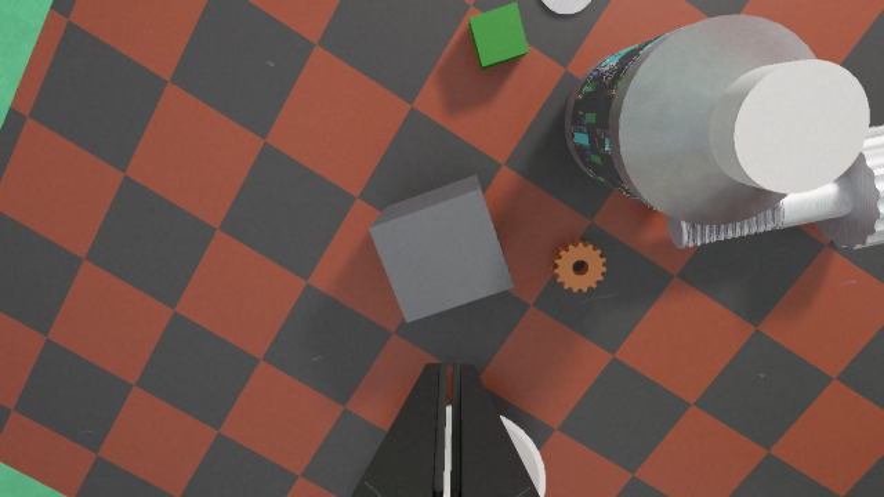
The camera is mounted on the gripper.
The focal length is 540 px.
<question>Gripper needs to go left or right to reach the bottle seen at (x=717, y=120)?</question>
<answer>That's right.</answer>
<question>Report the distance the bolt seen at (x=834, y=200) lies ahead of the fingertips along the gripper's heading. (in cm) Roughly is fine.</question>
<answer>Something like 12 centimetres.</answer>
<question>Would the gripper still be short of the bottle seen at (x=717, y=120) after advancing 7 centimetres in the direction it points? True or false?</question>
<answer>False</answer>
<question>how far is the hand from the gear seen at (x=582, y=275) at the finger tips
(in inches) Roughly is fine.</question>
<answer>6 inches, roughly.</answer>
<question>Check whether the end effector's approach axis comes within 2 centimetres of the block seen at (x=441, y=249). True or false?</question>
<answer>False</answer>
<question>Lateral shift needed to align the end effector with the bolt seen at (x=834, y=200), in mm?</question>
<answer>152 millimetres to the right.</answer>
